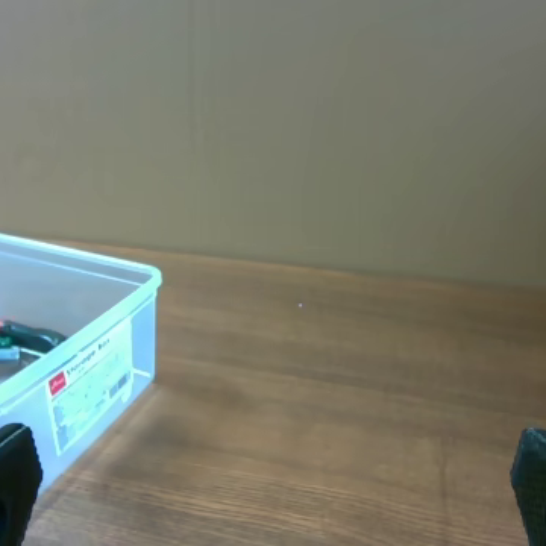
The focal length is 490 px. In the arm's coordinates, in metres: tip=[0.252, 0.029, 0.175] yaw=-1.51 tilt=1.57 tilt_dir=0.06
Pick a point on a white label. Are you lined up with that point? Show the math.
White label: pixel (85, 385)
Where the gripper would land, going straight down: below the image
Offset right in the image ≈ -0.115 m
Offset up in the image ≈ 0.177 m
Image right, in the arm's axes = (cos(yaw), sin(yaw)) = (cos(-1.51), sin(-1.51)) = (0.061, -0.998)
Image up, in the arm's axes = (-sin(yaw), cos(yaw)) = (0.998, 0.061)
Move = offset right × image right + offset up × image up = -0.115 × (0.061, -0.998) + 0.177 × (0.998, 0.061) = (0.170, 0.126) m
Target = tip + move = (0.252, 0.029) + (0.170, 0.126) = (0.422, 0.155) m
Length of the move = √(0.170² + 0.126²) = 0.212 m
Lined up (within 0.02 m)? 0.212 ≥ 0.02, so no
